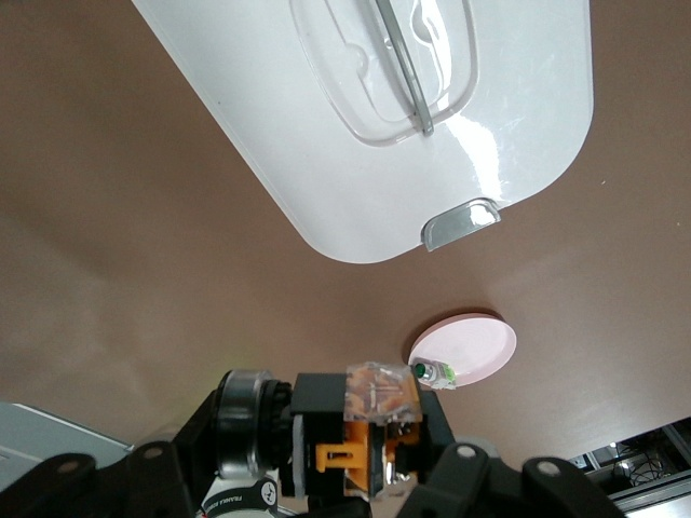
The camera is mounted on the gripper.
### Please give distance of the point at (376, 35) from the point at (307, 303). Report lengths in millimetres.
403 millimetres.

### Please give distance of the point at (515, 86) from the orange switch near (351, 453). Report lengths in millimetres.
254 millimetres.

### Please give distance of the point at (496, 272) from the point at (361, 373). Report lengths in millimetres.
501 millimetres.

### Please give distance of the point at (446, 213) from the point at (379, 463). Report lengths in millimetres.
239 millimetres.

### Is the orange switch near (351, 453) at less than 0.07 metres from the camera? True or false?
False.

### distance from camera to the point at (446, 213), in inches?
13.0 inches.

